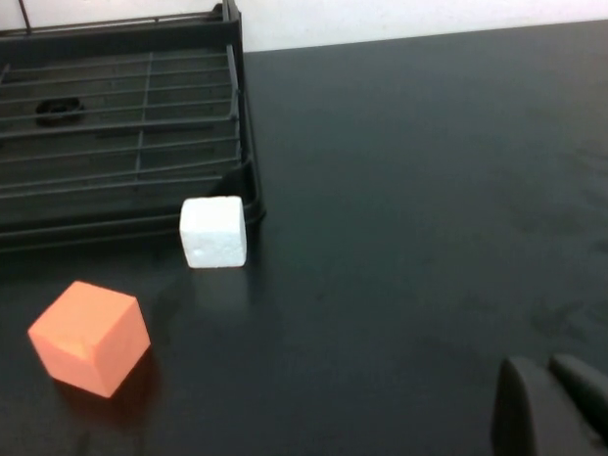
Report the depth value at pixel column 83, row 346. 28.5 centimetres
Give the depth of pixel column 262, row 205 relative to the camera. 43.2 centimetres
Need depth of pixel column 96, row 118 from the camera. 51.4 centimetres
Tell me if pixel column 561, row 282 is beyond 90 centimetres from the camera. No
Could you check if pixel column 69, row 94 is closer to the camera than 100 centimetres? Yes
